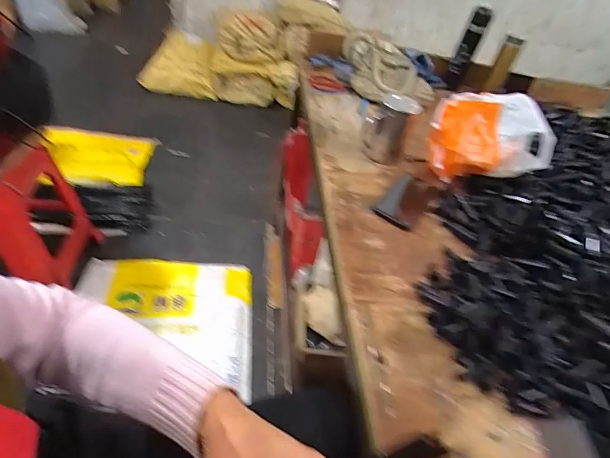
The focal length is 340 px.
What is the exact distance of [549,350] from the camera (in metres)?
0.404

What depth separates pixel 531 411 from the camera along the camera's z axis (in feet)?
1.221

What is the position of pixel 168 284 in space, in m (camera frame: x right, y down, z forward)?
(-0.494, 0.198, 1.252)

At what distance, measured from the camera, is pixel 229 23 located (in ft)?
6.651

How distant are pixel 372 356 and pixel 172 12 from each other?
266.2cm

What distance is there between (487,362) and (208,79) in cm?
223.3

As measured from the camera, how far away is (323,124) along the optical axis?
0.790 metres

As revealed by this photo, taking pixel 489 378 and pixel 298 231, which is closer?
pixel 489 378

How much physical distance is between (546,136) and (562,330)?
1.137 ft

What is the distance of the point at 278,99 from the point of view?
2240 millimetres

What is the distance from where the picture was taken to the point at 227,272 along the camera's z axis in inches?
52.06

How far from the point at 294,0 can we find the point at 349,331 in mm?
2113

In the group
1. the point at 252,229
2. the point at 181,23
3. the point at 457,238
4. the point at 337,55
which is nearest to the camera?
the point at 457,238

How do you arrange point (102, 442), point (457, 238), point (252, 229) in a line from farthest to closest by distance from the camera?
1. point (252, 229)
2. point (457, 238)
3. point (102, 442)

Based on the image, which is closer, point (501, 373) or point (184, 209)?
point (501, 373)

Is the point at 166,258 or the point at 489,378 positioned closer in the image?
the point at 489,378

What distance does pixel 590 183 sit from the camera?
654 mm

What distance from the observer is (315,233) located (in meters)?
1.026

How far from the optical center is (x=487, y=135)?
0.616 m

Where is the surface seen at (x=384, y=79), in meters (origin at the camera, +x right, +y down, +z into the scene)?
(0.222, -0.420, 0.962)

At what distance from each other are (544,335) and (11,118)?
1058mm

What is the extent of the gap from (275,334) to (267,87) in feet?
5.381

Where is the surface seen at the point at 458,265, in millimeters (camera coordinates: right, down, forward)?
(229, 55, 510)
